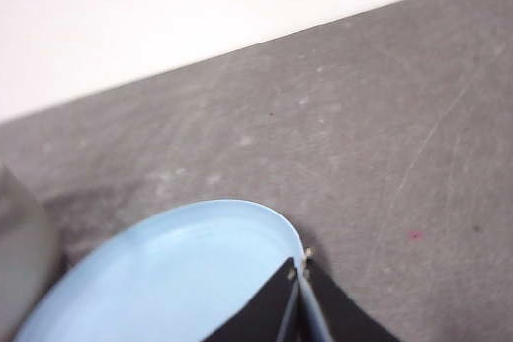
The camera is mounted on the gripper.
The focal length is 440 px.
<question>fingertips to the blue plate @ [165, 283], forward component along the gripper's pointing direction only?</question>
<answer>0.161 m</answer>
<question>which direction should the robot hand go, and how much, to face the blue plate straight on</question>
<answer>0.097 m to the left, 0.113 m down</answer>
